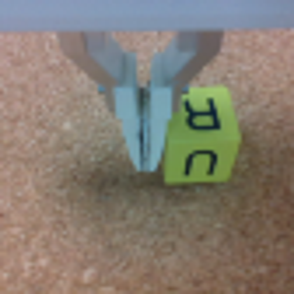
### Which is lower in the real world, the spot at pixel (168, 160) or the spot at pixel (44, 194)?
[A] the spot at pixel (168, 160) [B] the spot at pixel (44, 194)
B

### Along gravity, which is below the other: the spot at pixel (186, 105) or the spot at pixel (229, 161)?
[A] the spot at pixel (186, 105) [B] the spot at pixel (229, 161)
B

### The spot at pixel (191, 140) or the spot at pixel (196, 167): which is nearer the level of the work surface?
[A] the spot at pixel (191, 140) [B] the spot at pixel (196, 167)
B

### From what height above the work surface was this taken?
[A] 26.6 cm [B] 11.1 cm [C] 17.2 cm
C

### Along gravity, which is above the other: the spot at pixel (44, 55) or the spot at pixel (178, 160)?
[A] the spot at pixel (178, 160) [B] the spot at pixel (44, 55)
A

